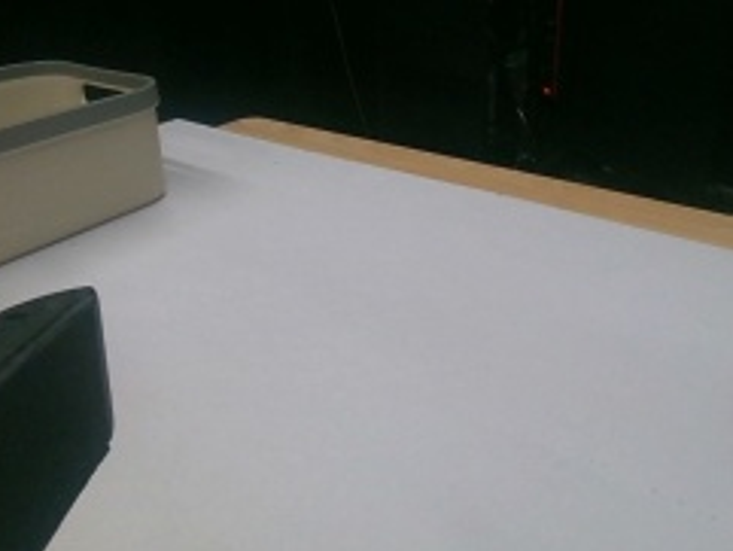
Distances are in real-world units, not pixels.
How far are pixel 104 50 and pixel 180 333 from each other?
1002 millimetres

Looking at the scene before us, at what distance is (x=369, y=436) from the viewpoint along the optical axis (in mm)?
278

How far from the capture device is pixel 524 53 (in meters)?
2.00

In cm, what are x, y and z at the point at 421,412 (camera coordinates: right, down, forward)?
(2.4, 6.0, 29.1)

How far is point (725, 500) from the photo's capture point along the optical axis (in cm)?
24.3

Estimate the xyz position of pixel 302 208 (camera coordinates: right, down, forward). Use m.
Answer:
(-0.048, -0.050, 0.497)

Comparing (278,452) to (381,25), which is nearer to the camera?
(278,452)

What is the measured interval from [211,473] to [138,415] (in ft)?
0.18

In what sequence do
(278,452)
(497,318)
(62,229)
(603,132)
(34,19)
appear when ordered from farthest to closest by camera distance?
1. (603,132)
2. (34,19)
3. (62,229)
4. (497,318)
5. (278,452)

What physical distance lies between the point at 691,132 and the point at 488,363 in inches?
81.83

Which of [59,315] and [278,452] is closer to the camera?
[59,315]

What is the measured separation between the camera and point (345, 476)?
0.26 metres

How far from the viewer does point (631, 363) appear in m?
0.32

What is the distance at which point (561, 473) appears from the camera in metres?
0.26

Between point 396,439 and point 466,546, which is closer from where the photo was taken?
point 466,546

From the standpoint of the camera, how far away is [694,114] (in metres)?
2.07

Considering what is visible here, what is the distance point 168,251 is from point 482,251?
0.677 feet

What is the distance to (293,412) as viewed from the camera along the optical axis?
294 mm

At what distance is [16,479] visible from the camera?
6.9 centimetres

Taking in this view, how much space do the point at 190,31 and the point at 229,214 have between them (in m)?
0.99

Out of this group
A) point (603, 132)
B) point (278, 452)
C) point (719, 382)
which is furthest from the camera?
point (603, 132)

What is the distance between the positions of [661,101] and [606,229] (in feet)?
6.25

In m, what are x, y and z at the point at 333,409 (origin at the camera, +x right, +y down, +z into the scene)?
(-0.015, 0.060, 0.295)
